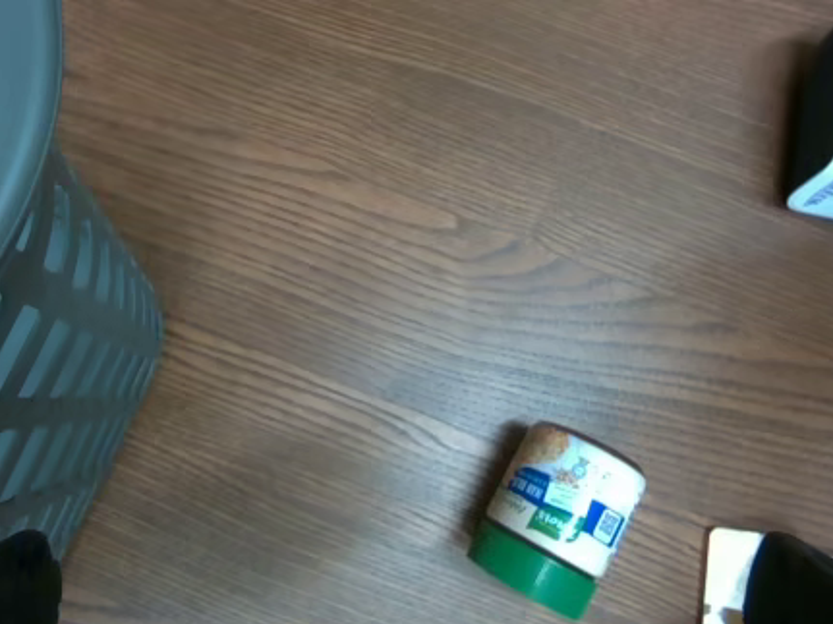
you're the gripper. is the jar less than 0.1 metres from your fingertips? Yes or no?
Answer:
no
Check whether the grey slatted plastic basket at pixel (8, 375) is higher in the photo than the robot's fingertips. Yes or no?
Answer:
yes
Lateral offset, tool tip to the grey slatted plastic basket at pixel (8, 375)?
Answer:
left 0.097 metres
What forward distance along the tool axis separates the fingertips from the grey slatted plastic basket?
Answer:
0.076 metres
